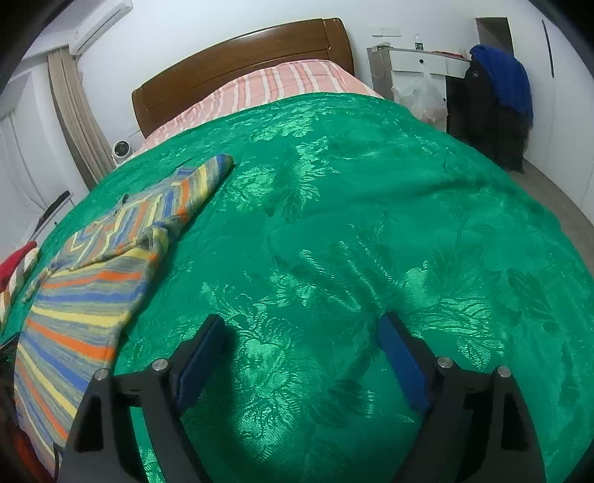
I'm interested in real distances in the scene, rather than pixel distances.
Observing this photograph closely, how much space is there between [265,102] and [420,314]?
1315 mm

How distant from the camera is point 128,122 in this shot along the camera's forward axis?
1.511 metres

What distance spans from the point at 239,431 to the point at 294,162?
0.247 metres

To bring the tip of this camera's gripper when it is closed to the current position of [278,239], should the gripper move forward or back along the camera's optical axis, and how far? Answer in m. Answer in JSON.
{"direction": "forward", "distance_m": 0.025}

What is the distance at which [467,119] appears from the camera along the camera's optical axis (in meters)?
1.063

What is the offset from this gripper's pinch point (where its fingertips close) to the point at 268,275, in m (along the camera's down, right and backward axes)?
(-0.025, -0.020, -0.005)

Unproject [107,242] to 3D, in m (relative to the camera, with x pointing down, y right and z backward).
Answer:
(-0.018, -0.267, -0.234)

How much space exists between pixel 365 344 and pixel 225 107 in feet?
4.780

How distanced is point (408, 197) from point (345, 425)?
150 millimetres

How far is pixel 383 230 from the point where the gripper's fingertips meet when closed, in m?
0.073

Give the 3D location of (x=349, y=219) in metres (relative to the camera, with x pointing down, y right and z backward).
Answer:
(-0.024, 0.033, -0.151)

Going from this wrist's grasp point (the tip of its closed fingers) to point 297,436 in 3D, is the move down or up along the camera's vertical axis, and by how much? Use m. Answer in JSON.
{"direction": "down", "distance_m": 0.036}

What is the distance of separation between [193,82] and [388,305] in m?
2.013

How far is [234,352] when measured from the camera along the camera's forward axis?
0.338 feet

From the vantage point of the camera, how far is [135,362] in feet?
0.339

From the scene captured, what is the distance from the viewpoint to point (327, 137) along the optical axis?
0.914 feet

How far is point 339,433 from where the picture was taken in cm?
6.9

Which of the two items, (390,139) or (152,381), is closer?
(152,381)

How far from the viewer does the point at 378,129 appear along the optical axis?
28.0 cm

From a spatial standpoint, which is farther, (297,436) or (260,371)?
(260,371)

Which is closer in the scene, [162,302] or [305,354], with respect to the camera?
[305,354]

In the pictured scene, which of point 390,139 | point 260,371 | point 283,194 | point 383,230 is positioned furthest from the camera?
point 390,139

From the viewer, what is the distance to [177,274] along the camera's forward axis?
15.6 centimetres

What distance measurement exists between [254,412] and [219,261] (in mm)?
103

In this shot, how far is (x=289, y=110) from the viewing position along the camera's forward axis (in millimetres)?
518

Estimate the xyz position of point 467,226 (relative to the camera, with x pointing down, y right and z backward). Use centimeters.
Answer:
(-1.9, 10.9, -11.9)

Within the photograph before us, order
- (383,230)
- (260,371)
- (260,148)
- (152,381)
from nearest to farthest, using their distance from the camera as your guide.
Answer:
(152,381) → (260,371) → (383,230) → (260,148)
